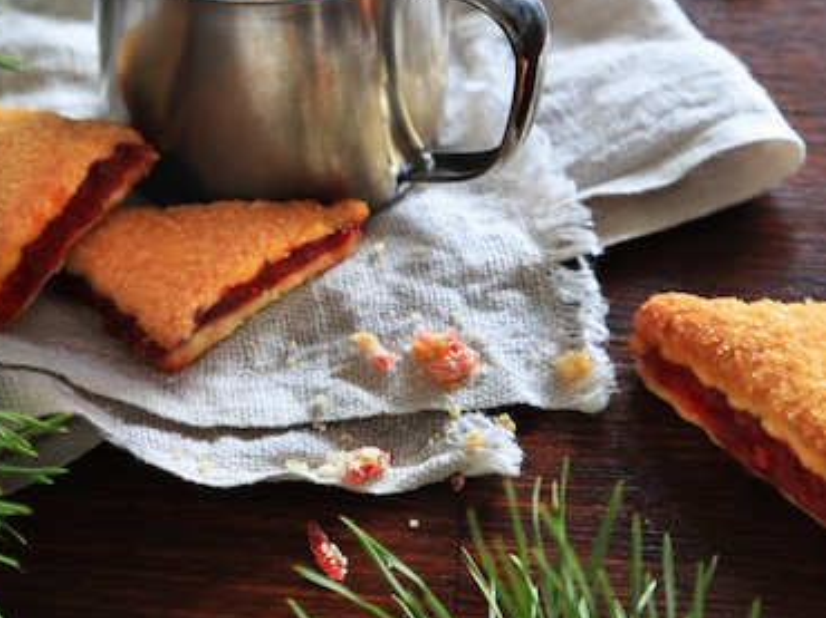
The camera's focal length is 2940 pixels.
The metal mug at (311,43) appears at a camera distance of 57 centimeters.
